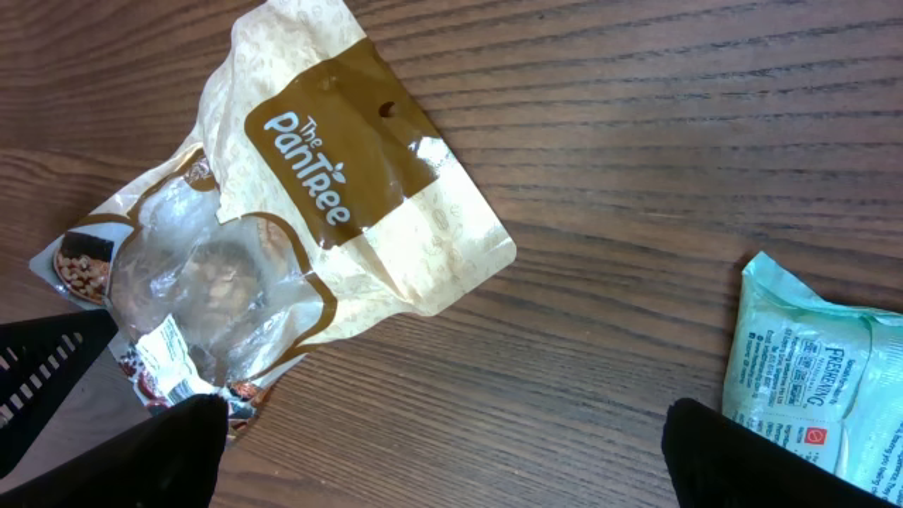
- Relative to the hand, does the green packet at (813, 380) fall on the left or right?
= right
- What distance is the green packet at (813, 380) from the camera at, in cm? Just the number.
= 13.0
